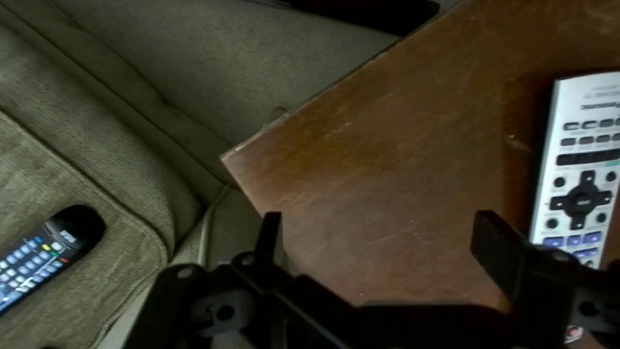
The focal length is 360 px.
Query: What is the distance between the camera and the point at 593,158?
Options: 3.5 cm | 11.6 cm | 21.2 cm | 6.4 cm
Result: 21.2 cm
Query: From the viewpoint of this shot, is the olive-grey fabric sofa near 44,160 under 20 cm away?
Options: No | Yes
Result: No
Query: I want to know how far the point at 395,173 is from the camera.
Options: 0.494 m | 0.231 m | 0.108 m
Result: 0.231 m
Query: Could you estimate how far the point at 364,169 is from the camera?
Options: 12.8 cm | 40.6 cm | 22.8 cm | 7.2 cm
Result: 22.8 cm
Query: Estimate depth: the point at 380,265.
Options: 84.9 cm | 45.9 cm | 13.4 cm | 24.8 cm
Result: 24.8 cm
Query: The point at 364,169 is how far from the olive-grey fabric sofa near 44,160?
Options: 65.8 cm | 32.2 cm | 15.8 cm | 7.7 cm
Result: 32.2 cm
